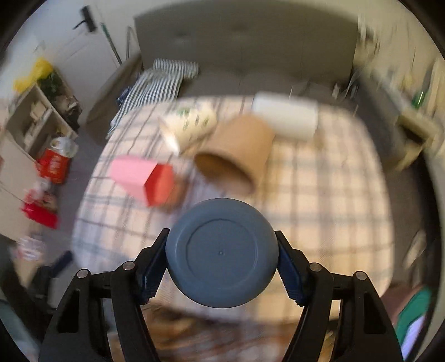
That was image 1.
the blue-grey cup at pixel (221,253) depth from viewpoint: 0.083 metres
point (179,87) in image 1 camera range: 0.661 metres
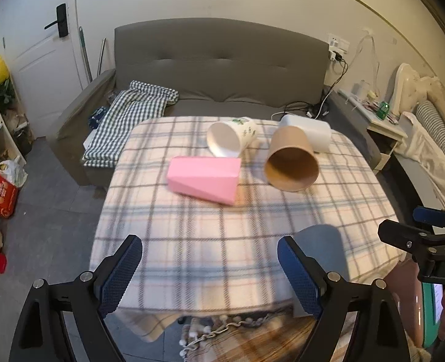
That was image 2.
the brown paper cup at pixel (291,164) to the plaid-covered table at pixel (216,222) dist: 0.190 metres
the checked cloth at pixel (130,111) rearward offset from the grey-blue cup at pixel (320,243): 0.506 metres
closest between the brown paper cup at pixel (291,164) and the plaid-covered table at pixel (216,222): The plaid-covered table
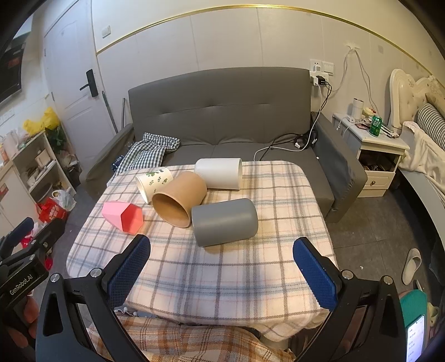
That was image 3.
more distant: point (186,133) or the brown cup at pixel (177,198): Point (186,133)
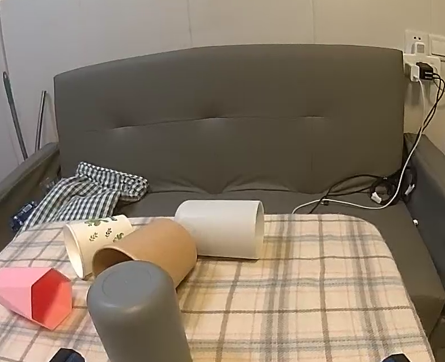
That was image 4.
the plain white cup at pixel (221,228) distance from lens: 0.398 metres
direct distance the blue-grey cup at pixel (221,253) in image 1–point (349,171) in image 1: 0.274 metres
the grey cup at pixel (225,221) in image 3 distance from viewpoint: 0.258 metres
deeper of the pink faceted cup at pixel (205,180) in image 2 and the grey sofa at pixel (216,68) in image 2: The grey sofa
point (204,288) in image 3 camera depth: 0.233 metres
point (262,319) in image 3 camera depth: 0.184 metres
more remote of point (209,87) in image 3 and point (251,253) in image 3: Point (209,87) in image 3
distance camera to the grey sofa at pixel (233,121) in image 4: 1.046 metres
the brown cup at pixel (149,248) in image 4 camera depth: 0.329 metres
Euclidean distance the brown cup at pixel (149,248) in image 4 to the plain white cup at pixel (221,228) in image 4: 0.098 metres
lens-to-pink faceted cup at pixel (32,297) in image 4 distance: 0.305 metres
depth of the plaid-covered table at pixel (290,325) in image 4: 0.314 metres
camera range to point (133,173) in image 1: 0.204 metres
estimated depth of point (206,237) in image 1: 0.087 metres
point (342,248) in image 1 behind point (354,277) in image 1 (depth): 0.126 metres
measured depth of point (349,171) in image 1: 0.235 metres
